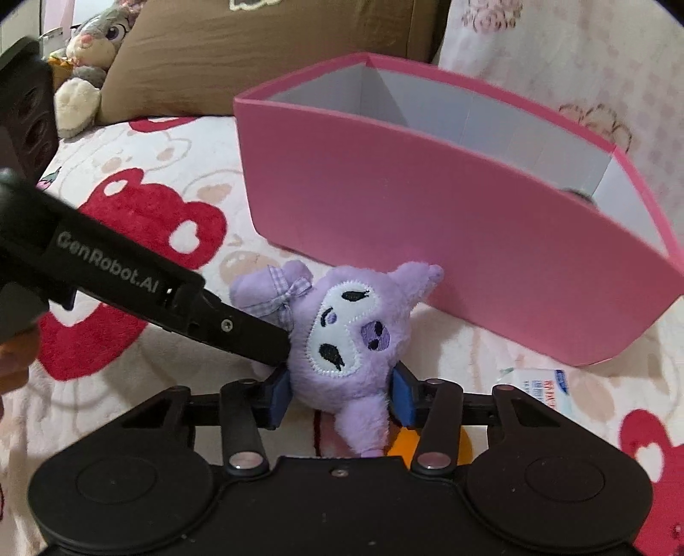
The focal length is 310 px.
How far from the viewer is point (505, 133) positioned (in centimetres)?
26.3

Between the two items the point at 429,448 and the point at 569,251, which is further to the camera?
the point at 569,251

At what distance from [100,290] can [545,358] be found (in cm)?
24.2

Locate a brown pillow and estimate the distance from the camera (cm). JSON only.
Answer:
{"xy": [257, 47], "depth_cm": 30.2}

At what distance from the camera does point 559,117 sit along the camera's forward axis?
219mm

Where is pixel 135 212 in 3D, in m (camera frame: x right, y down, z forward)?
(-0.204, -0.083, 0.264)

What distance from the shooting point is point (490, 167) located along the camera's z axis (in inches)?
4.73

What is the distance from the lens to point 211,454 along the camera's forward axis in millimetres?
139

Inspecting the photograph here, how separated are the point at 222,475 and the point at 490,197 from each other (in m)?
0.146

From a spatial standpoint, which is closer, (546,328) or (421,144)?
(421,144)

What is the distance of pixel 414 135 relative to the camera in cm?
12.7

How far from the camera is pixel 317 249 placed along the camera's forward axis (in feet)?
0.719

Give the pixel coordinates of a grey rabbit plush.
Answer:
(90, 56)

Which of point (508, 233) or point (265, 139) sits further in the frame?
point (265, 139)

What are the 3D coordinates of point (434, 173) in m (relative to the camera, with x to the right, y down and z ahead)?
(0.044, -0.057, 0.137)

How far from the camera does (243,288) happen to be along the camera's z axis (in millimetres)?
143

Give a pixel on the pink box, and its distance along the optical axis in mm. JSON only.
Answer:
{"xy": [449, 240], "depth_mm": 161}

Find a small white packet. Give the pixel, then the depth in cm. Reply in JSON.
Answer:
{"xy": [543, 385], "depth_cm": 15.3}

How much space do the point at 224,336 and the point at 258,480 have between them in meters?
0.067

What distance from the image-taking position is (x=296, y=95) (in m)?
0.204

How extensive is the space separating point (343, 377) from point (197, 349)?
0.106 metres
